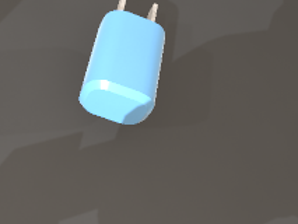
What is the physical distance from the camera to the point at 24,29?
154 millimetres

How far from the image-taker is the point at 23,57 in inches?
5.83

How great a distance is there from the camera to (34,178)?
12.9 centimetres

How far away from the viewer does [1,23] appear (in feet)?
0.498

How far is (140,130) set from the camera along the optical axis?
15.2 cm

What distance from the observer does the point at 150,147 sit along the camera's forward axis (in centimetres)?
15.0

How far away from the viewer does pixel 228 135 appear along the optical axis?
167mm

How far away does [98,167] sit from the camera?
0.139m
